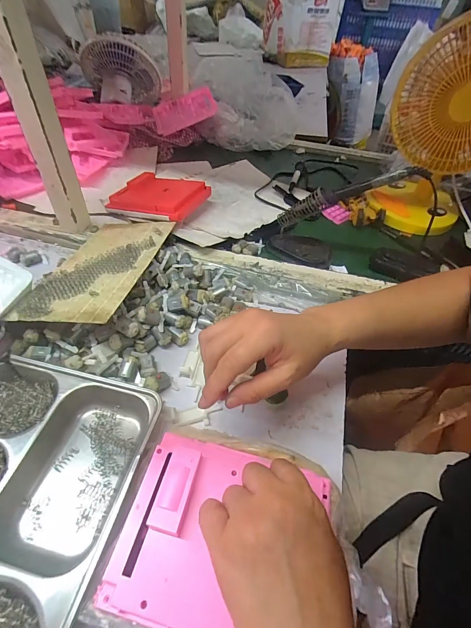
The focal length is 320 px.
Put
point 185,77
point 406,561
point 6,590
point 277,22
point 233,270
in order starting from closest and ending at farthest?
point 6,590 → point 406,561 → point 233,270 → point 185,77 → point 277,22

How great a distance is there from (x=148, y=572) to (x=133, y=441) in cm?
13.3

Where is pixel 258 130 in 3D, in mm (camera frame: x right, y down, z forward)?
(62, -504, 876)

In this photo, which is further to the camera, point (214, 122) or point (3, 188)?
point (214, 122)

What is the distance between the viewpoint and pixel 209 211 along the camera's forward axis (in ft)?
2.109

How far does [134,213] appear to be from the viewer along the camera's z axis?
58.2cm

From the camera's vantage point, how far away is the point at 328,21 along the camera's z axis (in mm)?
1500

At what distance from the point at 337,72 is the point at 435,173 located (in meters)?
1.355

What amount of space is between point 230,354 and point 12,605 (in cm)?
24.7

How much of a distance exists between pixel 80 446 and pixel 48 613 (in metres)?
0.135

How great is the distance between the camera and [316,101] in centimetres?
116.0

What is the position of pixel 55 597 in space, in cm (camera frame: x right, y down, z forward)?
(-13.4, 21.1, 23.7)

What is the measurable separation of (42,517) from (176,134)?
32.30 inches

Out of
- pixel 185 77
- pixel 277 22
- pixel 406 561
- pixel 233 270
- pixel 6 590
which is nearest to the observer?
pixel 6 590

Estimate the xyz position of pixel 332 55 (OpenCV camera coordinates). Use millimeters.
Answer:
(457, -1211, 1494)

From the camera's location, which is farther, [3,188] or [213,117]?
[213,117]

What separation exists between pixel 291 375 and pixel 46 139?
454mm

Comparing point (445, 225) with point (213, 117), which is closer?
point (445, 225)

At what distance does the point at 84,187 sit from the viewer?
69.0 centimetres

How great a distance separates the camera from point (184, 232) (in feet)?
1.841

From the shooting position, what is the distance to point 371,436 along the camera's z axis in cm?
81.4

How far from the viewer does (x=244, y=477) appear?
24.6 centimetres

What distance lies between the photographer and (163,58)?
1.259 m
